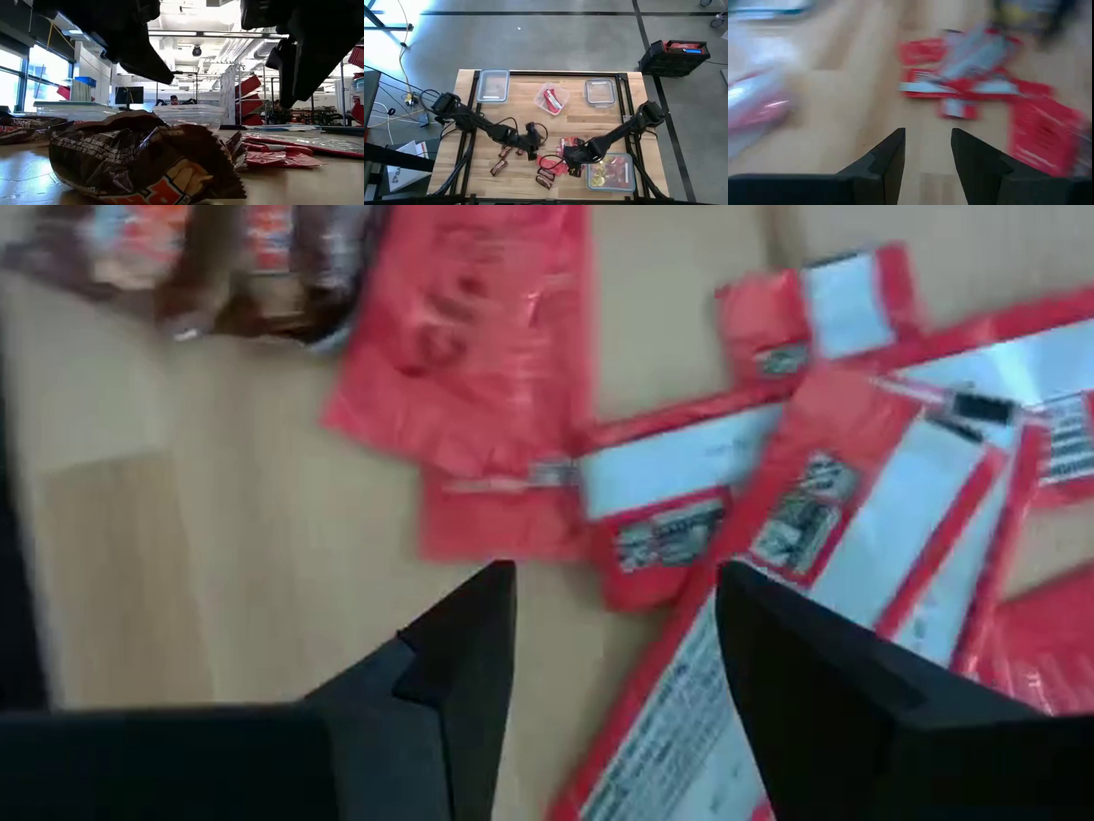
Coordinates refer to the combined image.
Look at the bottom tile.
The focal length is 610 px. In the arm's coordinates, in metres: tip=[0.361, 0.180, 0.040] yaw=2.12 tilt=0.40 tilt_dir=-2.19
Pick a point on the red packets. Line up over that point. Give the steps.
Red packets: pixel (817, 504)
Where the gripper would land: (643, 562)
Offset right in the picture: about 0.042 m
Offset up in the picture: about 0.015 m
Picture right, in the arm's axes = (cos(yaw), sin(yaw)) = (cos(2.12), sin(2.12)) = (-0.522, 0.853)
Picture up, in the arm's axes = (-sin(yaw), cos(yaw)) = (-0.853, -0.522)
Move = offset right * picture right + offset up * picture up = 0.042 * (-0.522, 0.853) + 0.015 * (-0.853, -0.522) = (-0.035, 0.028) m
Goal = tip + move = (0.361, 0.180) + (-0.035, 0.028) = (0.326, 0.208) m
Distance to move = sqrt((-0.035)^2 + 0.028^2) = 0.045 m
Lined up already (within 0.02 m)? 0.045 >= 0.02, so no
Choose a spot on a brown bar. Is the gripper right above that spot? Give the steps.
Brown bar: pixel (220, 233)
Where the gripper would land: (643, 562)
Offset right in the picture: about -0.103 m
Offset up in the picture: about 0.083 m
Picture right, in the arm's axes = (cos(yaw), sin(yaw)) = (cos(2.12), sin(2.12)) = (-0.522, 0.853)
Picture up, in the arm's axes = (-sin(yaw), cos(yaw)) = (-0.853, -0.522)
Move = offset right * picture right + offset up * picture up = -0.103 * (-0.522, 0.853) + 0.083 * (-0.853, -0.522) = (-0.017, -0.131) m
Goal = tip + move = (0.361, 0.180) + (-0.017, -0.131) = (0.344, 0.049) m
Distance to move = sqrt((-0.017)^2 + (-0.131)^2) = 0.132 m
Lined up (within 0.02 m)? 0.132 >= 0.02, so no
